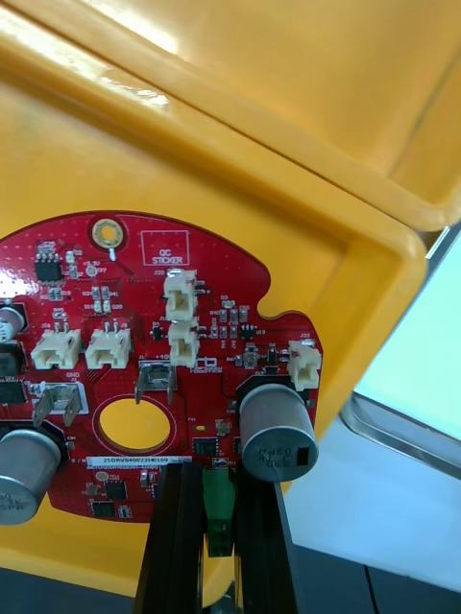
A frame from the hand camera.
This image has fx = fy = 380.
Euclidean distance the surface at (82, 177) to the surface at (134, 65) (m)	0.090
larger camera distance the surface at (379, 412) or the surface at (266, 61)	surface at (379, 412)
the surface at (407, 229) observed depth (m)	0.203
